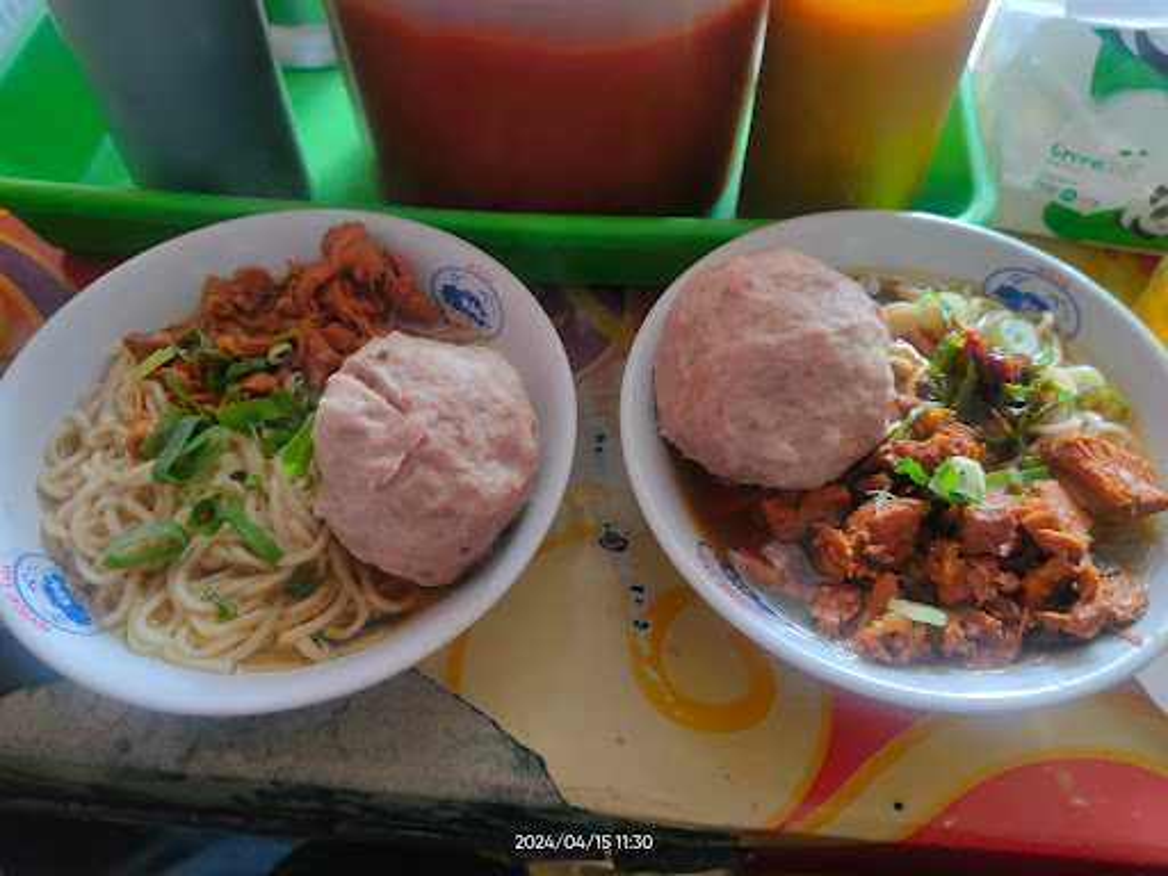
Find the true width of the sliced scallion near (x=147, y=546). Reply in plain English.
Roughly 13mm.

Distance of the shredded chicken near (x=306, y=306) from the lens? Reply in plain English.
Depth: 448mm.

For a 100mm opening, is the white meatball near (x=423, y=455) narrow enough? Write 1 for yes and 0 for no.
1

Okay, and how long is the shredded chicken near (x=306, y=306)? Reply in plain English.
Maybe 95mm.

